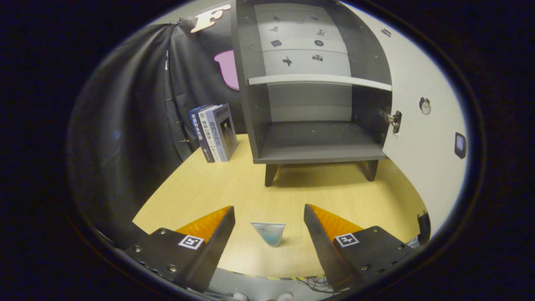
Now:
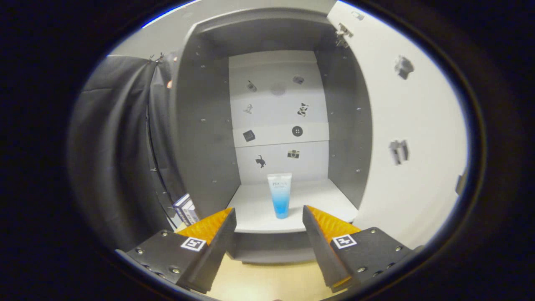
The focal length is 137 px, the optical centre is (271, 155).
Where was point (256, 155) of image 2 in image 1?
[283, 56]
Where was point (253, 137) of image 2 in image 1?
[280, 44]
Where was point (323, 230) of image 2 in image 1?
on the gripper
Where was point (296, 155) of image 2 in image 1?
[320, 59]
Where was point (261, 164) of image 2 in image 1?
[288, 63]
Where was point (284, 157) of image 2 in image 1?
[310, 59]
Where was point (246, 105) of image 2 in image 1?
[272, 27]
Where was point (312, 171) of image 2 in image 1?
[335, 76]
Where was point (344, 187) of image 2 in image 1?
[368, 80]
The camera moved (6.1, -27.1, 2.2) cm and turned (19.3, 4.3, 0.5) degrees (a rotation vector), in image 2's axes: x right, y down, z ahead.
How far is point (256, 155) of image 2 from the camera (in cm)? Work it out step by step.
Same point in image 1: (283, 56)
Lens distortion: too large to triangulate
Estimated depth ≈ 49.0 cm
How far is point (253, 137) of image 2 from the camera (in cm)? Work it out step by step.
Same point in image 1: (280, 44)
Lens distortion: too large to triangulate
Estimated depth ≈ 47.6 cm
